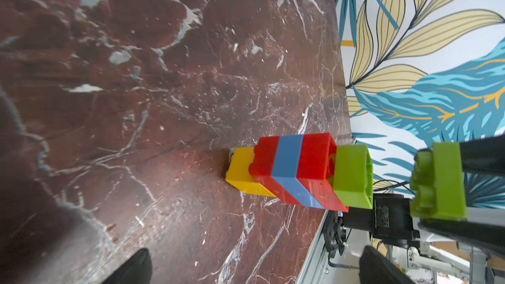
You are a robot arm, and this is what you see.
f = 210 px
How long does the lime-green lego brick at [438, 176] measure from end to end? Reply in plain English.

It's about 3 centimeters long.

